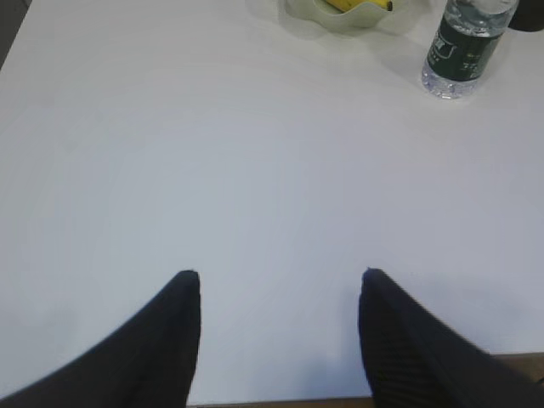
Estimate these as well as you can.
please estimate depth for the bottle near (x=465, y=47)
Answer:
15.7 inches
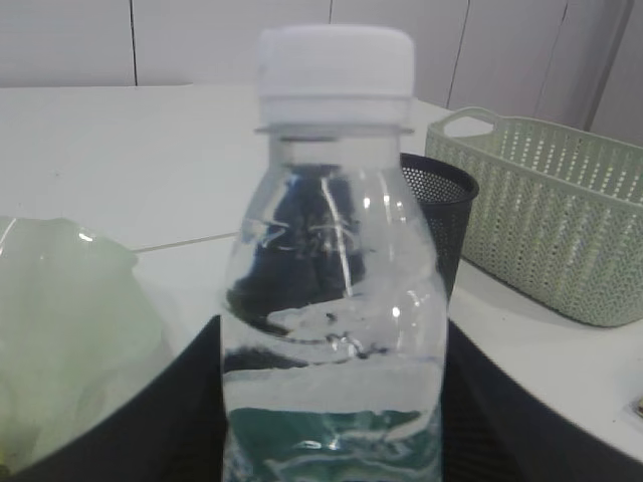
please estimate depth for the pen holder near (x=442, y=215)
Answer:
10.6 inches
